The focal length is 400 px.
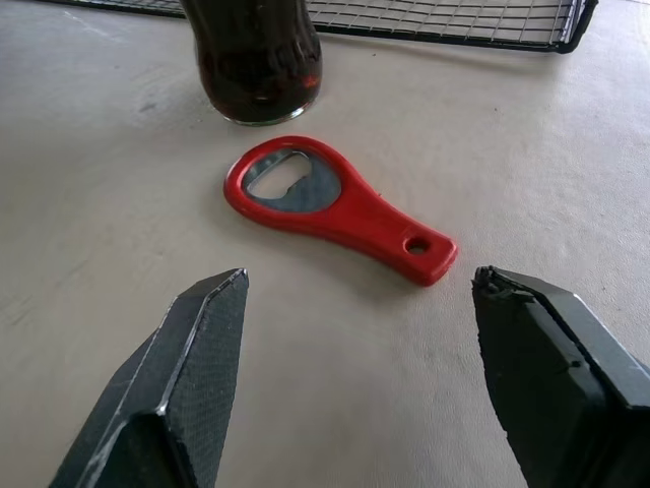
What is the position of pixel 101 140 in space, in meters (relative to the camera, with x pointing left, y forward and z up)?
(0.107, 0.193, 0.048)

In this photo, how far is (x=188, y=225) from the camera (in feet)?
0.503

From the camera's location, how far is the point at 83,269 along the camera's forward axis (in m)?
0.146

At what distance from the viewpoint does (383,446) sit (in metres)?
0.098

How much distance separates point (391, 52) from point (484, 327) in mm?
164

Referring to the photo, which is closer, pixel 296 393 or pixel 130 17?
pixel 296 393

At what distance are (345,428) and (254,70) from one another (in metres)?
0.141

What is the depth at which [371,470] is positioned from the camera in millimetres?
95

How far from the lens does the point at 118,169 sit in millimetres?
179

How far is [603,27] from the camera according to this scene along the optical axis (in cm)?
19.6

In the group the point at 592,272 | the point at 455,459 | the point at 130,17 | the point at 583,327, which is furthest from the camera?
the point at 130,17

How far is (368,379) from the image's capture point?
0.109 meters

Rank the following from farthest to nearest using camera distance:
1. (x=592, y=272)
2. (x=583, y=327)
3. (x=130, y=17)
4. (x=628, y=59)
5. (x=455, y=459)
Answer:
(x=130, y=17), (x=628, y=59), (x=592, y=272), (x=455, y=459), (x=583, y=327)

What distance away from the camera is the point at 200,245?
146 mm

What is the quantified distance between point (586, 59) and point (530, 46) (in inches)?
1.01

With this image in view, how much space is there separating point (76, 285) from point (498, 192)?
0.513 feet

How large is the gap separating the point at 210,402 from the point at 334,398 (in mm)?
44

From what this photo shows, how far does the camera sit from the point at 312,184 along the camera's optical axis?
0.511 ft

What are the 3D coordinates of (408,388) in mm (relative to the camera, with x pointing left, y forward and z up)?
(-24, 106, -40)

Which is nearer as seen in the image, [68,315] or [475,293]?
[475,293]

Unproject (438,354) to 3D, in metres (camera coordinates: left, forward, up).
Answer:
(-0.033, 0.112, -0.032)

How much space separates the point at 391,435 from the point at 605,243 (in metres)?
0.092
